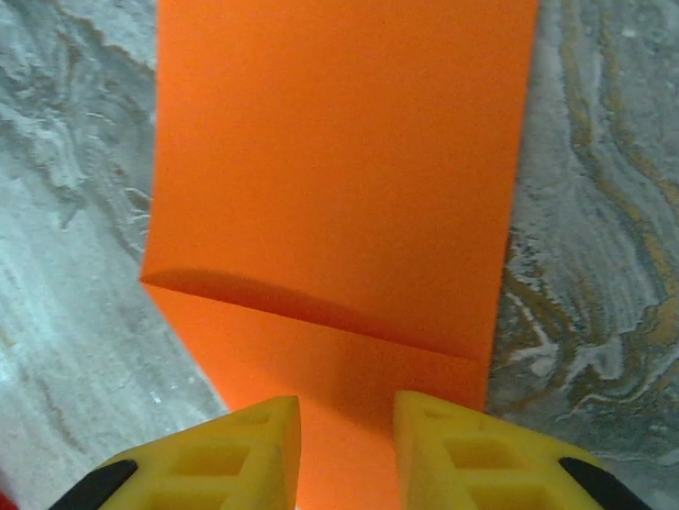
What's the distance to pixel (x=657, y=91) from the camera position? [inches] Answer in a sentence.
Pixel (x=657, y=91) lies at roughly 2.9 in from the camera.
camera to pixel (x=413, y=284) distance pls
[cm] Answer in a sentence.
Seen from the camera, pixel (x=413, y=284) lies at a depth of 9.8 cm.
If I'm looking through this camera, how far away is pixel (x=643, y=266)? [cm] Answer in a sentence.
Measured from the camera, pixel (x=643, y=266) is 7.9 cm away.
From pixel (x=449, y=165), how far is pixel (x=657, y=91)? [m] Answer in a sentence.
Measured in 3D, the distance from pixel (x=449, y=165) to pixel (x=657, y=91) is 0.038 m.
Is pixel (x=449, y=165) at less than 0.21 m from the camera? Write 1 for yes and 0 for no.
1
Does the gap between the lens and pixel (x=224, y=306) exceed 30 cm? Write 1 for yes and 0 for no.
0
